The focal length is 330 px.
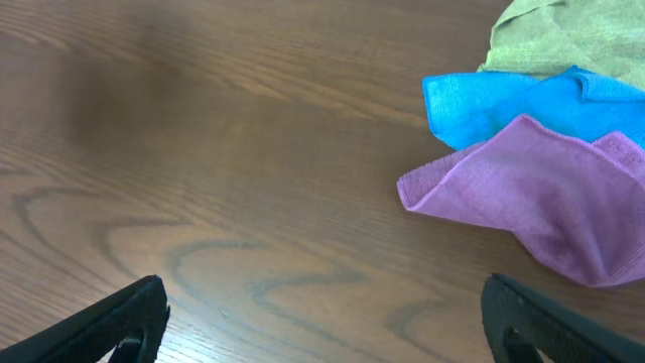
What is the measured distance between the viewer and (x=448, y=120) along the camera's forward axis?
37.6 centimetres

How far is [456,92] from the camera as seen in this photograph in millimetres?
389

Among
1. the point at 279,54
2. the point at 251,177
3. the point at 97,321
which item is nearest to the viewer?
the point at 97,321

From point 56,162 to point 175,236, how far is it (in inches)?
7.48

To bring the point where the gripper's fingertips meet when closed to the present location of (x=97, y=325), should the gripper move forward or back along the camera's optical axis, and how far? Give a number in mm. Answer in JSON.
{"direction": "back", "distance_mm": 28}

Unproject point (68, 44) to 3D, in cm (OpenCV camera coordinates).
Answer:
(-36.5, -19.6, 47.0)

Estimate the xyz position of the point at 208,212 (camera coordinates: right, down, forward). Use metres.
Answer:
(-0.123, 0.036, 0.360)

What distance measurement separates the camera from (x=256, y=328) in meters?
0.312

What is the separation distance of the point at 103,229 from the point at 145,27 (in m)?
0.300

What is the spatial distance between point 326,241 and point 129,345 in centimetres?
26.4

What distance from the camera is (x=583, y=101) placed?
13.22 inches

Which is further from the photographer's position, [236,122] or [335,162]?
[236,122]

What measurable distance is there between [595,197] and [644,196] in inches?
1.48

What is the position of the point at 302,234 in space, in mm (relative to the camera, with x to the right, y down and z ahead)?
(-18, 57, 344)

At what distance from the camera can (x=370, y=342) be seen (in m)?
0.302

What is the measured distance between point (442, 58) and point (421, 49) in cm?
3.0

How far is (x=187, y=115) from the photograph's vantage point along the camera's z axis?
410mm

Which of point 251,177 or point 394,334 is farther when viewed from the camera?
point 251,177

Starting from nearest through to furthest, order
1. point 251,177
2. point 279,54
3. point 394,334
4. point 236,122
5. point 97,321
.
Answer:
point 97,321 → point 394,334 → point 251,177 → point 236,122 → point 279,54

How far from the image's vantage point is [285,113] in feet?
1.319

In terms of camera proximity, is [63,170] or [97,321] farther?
[63,170]

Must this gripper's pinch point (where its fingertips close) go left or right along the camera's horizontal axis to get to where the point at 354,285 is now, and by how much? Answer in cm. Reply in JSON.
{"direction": "right", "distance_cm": 3.4}

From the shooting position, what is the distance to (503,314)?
3.33 inches

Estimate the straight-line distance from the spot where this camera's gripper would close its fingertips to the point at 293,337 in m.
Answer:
0.243

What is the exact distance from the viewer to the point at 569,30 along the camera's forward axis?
361 millimetres

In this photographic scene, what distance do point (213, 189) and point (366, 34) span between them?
28.7 centimetres

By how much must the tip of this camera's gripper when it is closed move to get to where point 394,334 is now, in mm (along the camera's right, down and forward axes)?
(70, 109, 208)
